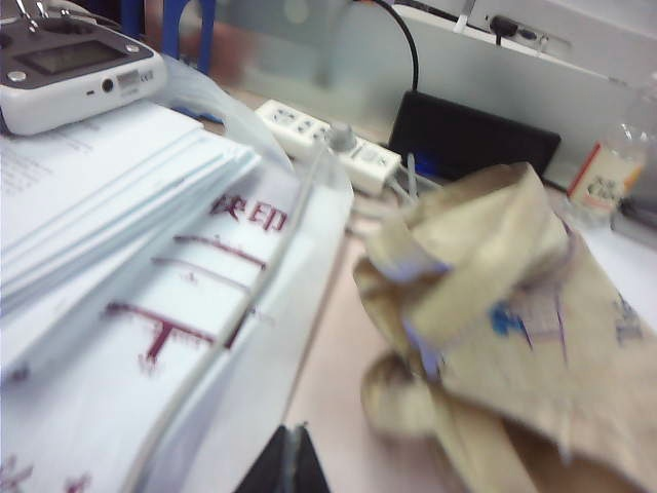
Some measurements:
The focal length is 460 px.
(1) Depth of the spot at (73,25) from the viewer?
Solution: The picture puts the spot at (73,25) at a depth of 473 mm.
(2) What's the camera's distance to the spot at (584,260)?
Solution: Measured from the camera, the spot at (584,260) is 337 mm away.
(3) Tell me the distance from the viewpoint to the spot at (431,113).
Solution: Seen from the camera, the spot at (431,113) lies at a depth of 653 mm.
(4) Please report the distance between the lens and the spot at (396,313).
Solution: The camera is separated from the spot at (396,313) by 310 mm.
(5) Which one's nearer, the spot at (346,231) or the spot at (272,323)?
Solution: Of the spot at (346,231) and the spot at (272,323), the camera is closer to the spot at (272,323).
